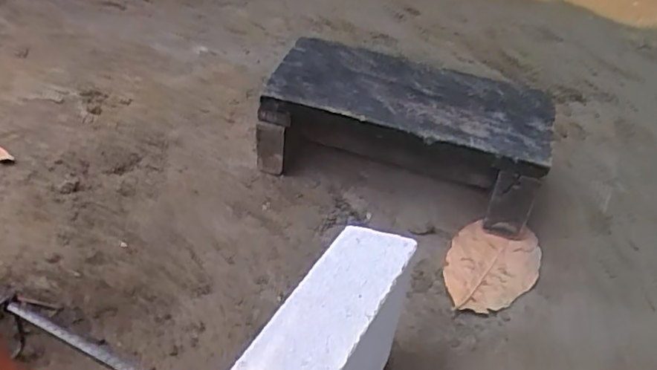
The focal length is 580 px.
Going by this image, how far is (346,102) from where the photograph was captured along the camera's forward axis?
2.764 feet

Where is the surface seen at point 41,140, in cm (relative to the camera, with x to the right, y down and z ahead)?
(-44.7, -7.0, 90.6)

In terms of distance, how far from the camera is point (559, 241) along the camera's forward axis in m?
0.877

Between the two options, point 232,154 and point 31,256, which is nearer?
point 31,256

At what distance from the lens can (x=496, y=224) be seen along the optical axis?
0.851 m

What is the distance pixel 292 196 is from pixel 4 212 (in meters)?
0.400

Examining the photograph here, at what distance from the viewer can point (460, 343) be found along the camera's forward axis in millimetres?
737

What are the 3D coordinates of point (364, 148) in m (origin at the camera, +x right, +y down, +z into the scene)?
(0.056, -0.057, 0.900)

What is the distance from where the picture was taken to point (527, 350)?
0.732m

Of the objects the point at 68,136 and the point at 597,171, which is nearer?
the point at 68,136

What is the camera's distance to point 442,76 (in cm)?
93.5

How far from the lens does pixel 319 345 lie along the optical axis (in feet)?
1.566

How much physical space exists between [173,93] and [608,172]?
31.23 inches

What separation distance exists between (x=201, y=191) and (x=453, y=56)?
69.3cm

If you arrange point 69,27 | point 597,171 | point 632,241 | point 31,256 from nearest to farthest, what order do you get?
point 31,256 → point 632,241 → point 597,171 → point 69,27

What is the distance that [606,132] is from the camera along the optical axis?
1152 millimetres

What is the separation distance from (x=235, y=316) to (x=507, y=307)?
0.361 meters

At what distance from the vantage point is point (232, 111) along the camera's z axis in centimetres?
104.5

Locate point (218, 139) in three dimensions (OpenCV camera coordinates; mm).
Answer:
(-185, -77, 982)

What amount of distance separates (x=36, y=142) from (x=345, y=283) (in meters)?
0.612

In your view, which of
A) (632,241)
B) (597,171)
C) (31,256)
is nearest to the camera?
(31,256)

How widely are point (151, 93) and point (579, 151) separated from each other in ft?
2.588

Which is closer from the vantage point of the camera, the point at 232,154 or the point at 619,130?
the point at 232,154
